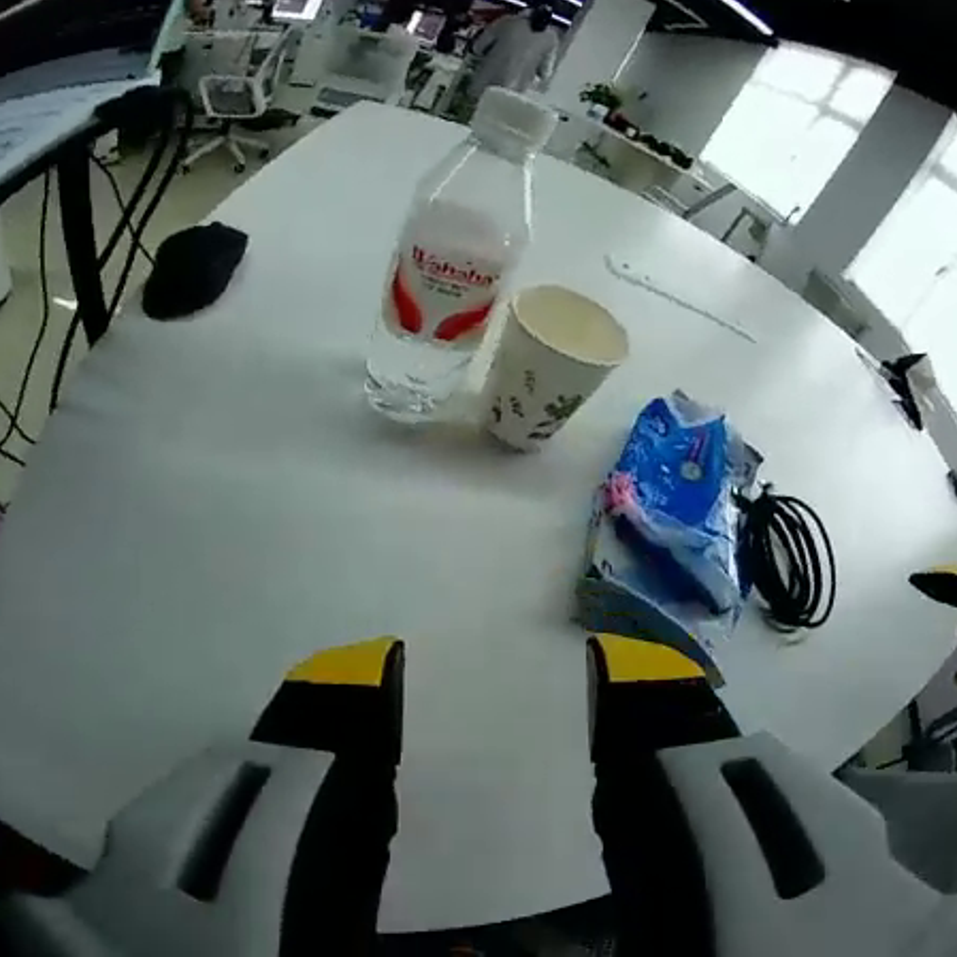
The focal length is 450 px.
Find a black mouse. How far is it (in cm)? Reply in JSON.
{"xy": [197, 258], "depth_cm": 23.5}
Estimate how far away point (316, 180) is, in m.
0.42
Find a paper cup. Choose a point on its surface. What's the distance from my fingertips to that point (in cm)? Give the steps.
Where the fingertips would meet: pixel (488, 617), depth ≈ 12.4 cm
Paper cup: pixel (538, 391), depth ≈ 22.8 cm
Forward = object depth − fingertip depth = 22.8 − 12.4 = 10.4 cm
Right of the fingertips ≈ 2.3 cm
Down from the fingertips ≈ -7.7 cm
Total distance = √(forward² + right² + down²) = √(10.4² + 2.3² + (-7.7)²) = 13.1 cm
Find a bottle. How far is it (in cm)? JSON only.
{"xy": [467, 231], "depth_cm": 16.4}
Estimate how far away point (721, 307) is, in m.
0.63
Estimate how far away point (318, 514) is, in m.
0.20
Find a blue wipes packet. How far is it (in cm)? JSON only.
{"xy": [661, 582], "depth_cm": 22.1}
